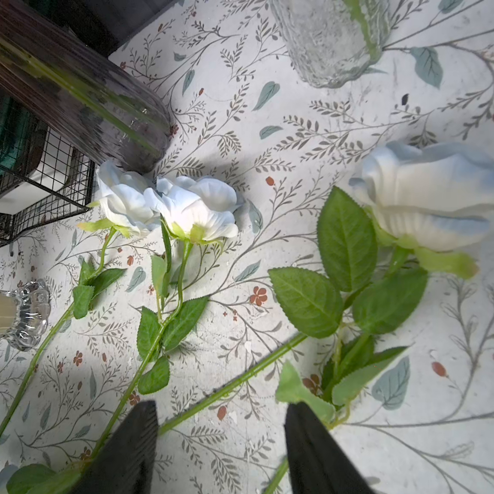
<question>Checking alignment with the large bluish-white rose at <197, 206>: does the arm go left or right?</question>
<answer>Left</answer>
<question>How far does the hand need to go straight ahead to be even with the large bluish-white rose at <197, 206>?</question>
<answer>0.159m</answer>
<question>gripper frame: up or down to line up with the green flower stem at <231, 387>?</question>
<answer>Down</answer>
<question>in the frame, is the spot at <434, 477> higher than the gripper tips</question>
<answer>Nope</answer>
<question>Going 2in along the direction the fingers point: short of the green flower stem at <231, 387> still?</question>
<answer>Yep</answer>
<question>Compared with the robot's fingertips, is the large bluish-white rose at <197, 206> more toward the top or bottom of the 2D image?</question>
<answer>Top</answer>
